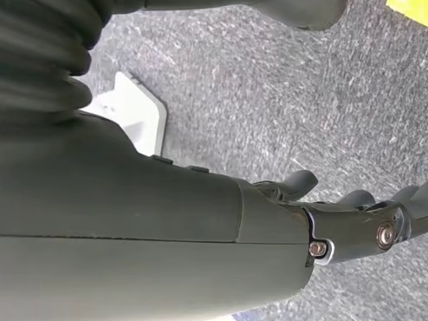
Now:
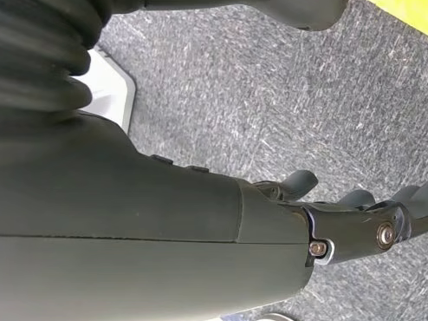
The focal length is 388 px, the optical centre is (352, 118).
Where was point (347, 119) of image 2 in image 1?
[380, 133]
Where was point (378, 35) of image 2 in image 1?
[408, 45]
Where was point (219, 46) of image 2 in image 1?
[247, 66]
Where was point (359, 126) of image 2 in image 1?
[393, 140]
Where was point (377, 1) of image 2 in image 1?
[405, 11]
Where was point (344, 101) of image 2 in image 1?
[375, 115]
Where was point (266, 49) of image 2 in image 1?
[294, 67]
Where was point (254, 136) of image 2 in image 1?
[284, 155]
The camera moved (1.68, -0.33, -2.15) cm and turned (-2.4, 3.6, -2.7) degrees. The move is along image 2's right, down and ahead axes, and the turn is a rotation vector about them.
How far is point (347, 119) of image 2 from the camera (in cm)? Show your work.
In image 1: (380, 133)
Lens distortion: small
Corrected for the turn = (380, 133) rotated by (2.4, -3.6, 2.7) degrees = (355, 117)
Disparity in x = 355 - 347 = 8 px, too small to triangulate
Depth ≈ 83.4 cm
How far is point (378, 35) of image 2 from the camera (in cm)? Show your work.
In image 1: (408, 45)
Lens distortion: small
Corrected for the turn = (408, 45) rotated by (2.4, -3.6, 2.7) degrees = (387, 31)
Disparity in x = 387 - 378 = 9 px, too small to triangulate
Depth ≈ 75.1 cm
